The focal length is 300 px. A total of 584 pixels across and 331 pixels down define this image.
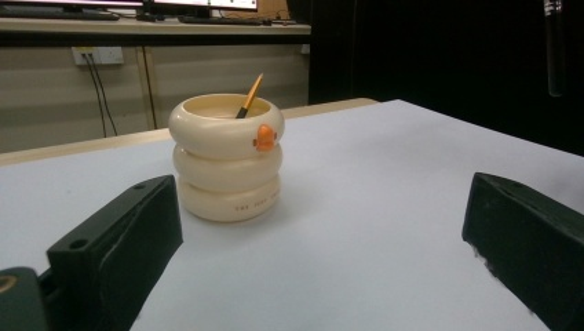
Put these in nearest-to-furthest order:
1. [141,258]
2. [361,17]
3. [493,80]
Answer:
[141,258] → [493,80] → [361,17]

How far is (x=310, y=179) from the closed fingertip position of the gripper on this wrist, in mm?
245

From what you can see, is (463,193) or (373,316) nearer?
(373,316)

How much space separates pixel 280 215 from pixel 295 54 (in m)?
1.671

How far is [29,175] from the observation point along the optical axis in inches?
12.75

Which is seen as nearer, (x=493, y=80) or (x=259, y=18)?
(x=493, y=80)

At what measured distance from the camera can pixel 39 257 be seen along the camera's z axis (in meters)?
0.229

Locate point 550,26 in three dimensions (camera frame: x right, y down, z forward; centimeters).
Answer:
(22.9, -12.3, 26.3)

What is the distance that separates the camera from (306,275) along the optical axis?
9.09 inches

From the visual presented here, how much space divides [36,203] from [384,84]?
1299 millimetres

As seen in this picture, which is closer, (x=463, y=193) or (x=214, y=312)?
(x=214, y=312)

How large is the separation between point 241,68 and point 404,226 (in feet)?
4.979

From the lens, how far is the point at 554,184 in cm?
38.7

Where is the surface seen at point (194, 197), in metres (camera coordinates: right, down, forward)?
(-0.087, 0.029, 0.265)

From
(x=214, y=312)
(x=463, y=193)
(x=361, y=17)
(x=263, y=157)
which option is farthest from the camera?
(x=361, y=17)

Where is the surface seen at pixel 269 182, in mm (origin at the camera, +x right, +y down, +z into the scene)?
(-22, 16, 280)

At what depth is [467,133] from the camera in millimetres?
535

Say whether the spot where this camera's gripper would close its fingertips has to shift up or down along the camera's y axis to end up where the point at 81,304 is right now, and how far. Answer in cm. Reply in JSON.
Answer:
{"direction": "down", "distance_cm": 1.9}

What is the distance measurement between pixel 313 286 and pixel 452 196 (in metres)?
0.217

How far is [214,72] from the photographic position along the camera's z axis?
5.099 ft

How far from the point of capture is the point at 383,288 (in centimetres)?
22.4

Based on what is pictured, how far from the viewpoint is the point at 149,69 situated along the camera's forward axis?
1359 millimetres

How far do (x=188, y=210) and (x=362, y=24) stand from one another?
1.383 meters

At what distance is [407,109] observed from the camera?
64.0cm

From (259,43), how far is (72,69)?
0.752 m

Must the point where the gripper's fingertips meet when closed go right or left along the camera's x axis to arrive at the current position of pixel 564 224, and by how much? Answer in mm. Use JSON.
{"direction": "right", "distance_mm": 43}

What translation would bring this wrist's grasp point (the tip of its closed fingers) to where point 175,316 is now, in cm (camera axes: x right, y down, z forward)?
(-8.6, 9.1, 8.0)
